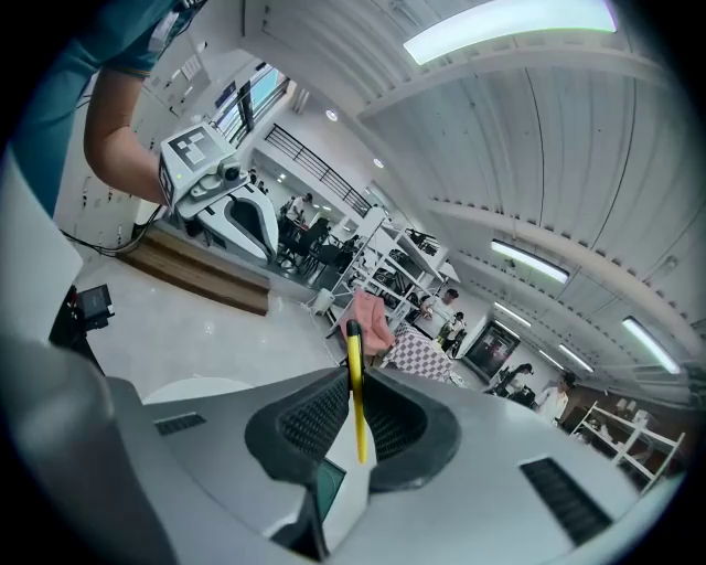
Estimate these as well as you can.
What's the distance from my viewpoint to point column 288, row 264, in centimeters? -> about 454.9 cm
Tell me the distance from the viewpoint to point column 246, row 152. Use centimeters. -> about 684.0 cm
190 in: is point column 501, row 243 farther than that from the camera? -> no
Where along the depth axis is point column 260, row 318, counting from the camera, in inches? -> about 100.7 in
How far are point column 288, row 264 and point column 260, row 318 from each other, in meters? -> about 2.318 m
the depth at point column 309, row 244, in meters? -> about 4.356 m
